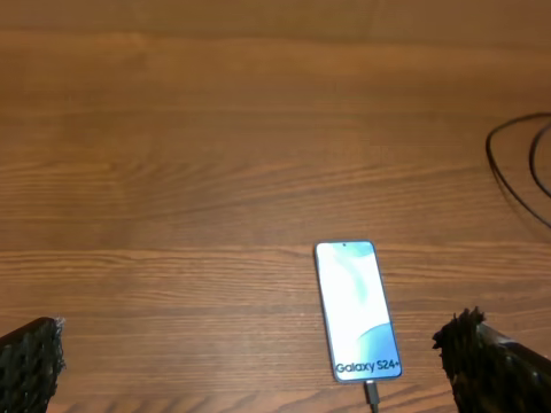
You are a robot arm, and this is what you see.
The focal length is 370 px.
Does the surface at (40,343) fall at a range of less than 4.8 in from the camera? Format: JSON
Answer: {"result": true}
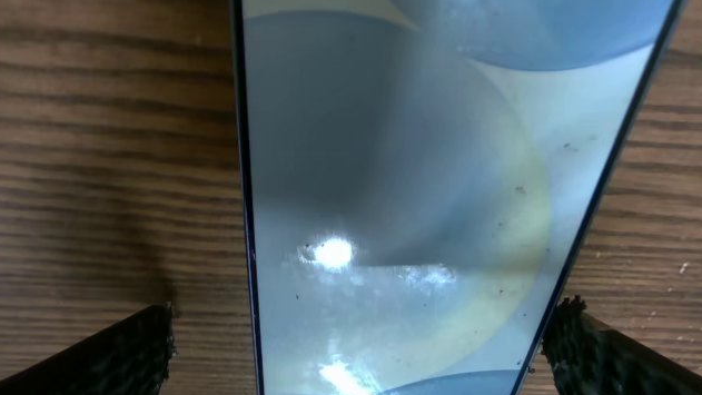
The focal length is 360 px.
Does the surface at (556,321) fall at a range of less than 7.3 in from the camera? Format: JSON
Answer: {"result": true}
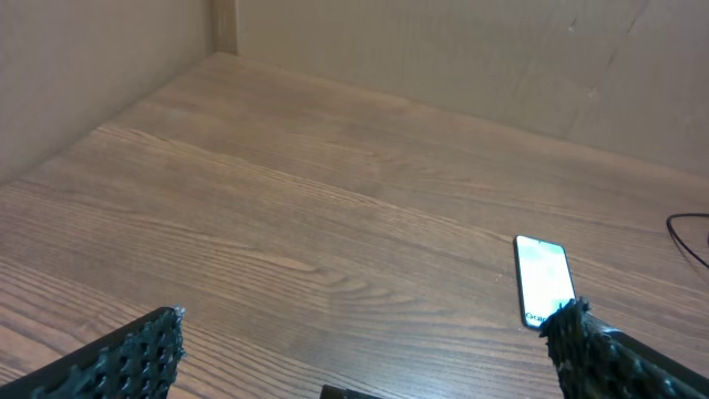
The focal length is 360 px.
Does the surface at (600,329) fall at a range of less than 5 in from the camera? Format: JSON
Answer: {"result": true}
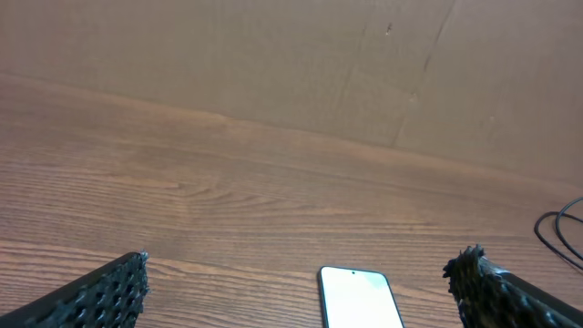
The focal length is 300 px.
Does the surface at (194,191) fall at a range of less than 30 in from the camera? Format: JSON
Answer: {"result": true}
